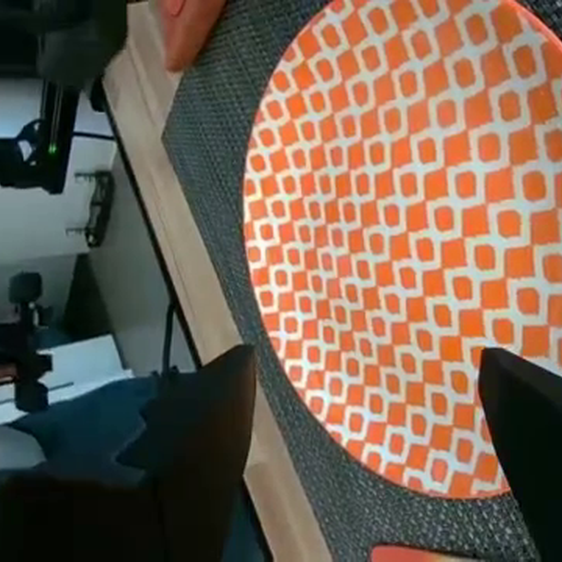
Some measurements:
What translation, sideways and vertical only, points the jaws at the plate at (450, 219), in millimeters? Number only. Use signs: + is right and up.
38, 9
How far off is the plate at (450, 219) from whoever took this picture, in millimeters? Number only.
199
